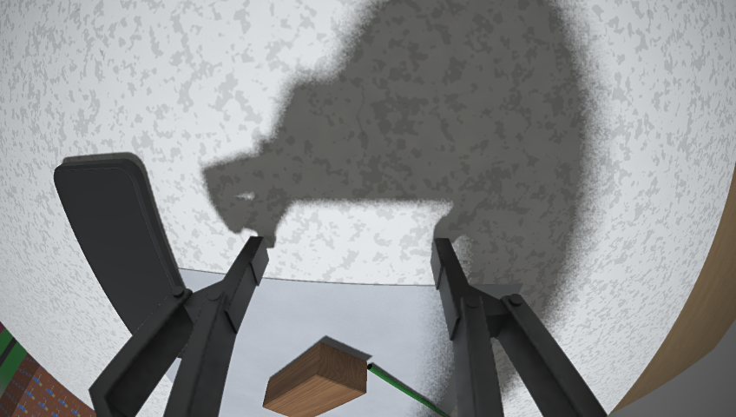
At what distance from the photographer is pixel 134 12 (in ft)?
0.26

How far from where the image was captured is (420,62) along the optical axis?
9.3cm

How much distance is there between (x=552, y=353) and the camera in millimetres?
69

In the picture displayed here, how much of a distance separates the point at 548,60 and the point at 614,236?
0.340 feet

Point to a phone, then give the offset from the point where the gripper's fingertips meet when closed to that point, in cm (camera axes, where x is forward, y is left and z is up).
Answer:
(118, 234), offset (-0.4, 11.9, 0.4)

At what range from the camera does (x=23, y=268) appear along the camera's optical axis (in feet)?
0.53

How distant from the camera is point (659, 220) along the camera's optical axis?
123mm

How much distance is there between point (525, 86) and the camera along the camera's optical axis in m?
0.10

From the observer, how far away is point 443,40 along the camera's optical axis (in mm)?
89

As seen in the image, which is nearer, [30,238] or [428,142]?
[428,142]

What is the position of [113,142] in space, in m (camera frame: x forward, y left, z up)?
(0.106, 0.117, 0.030)

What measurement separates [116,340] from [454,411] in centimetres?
31.1

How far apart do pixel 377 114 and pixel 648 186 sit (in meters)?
0.14

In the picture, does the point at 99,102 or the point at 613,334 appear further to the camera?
the point at 613,334

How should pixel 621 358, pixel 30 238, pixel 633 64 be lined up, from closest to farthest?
1. pixel 633 64
2. pixel 30 238
3. pixel 621 358

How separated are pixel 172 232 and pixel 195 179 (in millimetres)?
36

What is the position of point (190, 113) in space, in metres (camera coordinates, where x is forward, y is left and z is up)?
(0.101, 0.068, 0.036)

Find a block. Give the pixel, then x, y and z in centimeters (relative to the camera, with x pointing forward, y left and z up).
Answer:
(317, 383), at (15.1, 2.8, -9.7)

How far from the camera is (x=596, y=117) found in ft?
0.32
